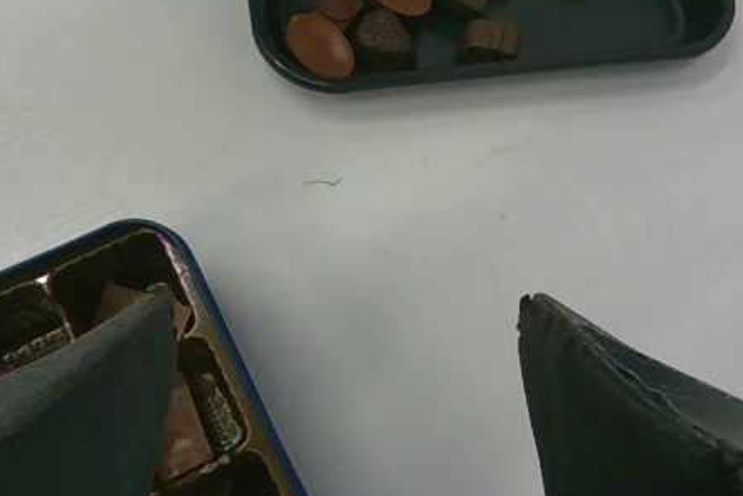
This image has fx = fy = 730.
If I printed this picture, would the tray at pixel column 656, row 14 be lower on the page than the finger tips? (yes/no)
No
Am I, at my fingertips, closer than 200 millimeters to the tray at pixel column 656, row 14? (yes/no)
No
